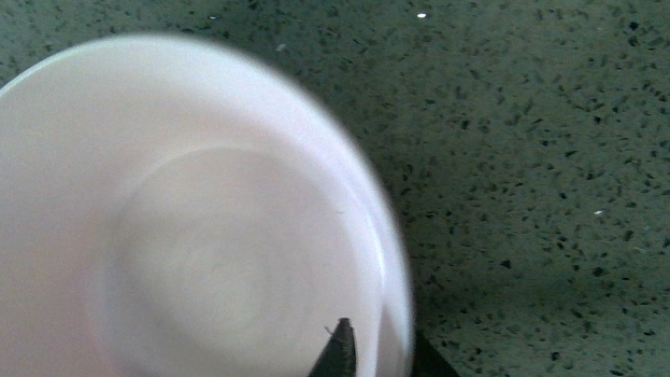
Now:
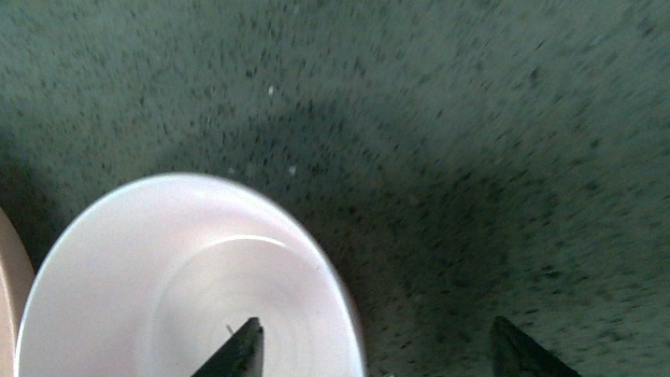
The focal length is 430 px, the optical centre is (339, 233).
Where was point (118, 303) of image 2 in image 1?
out of view
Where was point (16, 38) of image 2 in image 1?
out of view
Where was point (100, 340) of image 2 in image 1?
out of view
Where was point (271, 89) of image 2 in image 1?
out of view
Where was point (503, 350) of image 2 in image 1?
on the gripper
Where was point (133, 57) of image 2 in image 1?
out of view
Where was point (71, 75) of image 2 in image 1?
out of view
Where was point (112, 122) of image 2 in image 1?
out of view
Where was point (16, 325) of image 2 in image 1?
out of view
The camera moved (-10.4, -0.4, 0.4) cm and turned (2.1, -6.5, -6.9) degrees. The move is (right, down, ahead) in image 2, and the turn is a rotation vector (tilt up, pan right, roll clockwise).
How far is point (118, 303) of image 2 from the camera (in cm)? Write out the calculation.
Match in image 1: out of view, so can't triangulate
Depth by eye ≈ 15.8 cm
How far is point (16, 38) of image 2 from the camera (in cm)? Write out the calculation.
Match in image 1: out of view, so can't triangulate
Depth by eye ≈ 21.5 cm
